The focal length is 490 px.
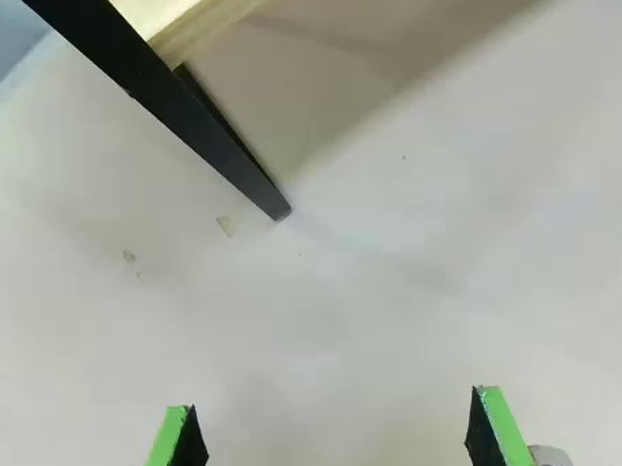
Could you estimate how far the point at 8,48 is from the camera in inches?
60.12

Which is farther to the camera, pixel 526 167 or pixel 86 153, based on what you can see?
pixel 86 153

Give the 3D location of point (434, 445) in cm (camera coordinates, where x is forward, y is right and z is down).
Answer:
(22.0, 6.1, 10.3)

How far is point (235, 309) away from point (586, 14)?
269 millimetres

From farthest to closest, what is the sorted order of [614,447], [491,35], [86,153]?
[86,153]
[491,35]
[614,447]

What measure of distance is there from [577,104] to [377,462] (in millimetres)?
217

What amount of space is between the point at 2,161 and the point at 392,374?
0.952ft

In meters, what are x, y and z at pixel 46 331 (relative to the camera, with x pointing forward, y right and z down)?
(0.265, -0.161, 0.058)

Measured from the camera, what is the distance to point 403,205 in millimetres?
244

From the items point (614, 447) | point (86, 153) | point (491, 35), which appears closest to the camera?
point (614, 447)

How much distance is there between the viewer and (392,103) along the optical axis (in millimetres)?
255

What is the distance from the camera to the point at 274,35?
27.5cm

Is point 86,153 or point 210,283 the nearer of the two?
point 210,283

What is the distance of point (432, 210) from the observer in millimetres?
241

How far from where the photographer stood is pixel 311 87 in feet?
0.868

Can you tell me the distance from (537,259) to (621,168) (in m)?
0.073

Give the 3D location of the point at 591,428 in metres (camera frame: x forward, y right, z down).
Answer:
(0.207, 0.143, 0.096)

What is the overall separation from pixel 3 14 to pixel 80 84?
1.843 meters

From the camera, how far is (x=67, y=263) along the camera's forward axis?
0.271 m

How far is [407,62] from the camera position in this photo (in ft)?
0.846

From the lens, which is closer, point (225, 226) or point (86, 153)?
point (225, 226)

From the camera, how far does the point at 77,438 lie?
250 mm

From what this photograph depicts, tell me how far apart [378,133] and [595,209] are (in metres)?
0.121
